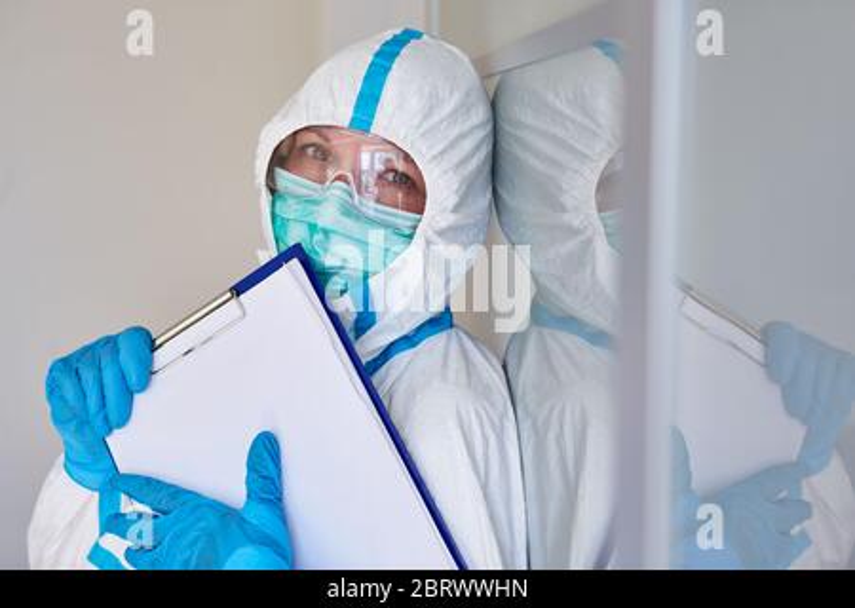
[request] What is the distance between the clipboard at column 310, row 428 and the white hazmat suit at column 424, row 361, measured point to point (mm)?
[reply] ~144 millimetres
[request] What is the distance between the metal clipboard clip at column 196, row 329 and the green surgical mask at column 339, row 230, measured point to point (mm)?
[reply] ~163 millimetres
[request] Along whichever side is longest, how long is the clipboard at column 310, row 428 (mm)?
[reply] ~333 millimetres
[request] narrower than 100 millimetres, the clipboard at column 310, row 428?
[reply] No
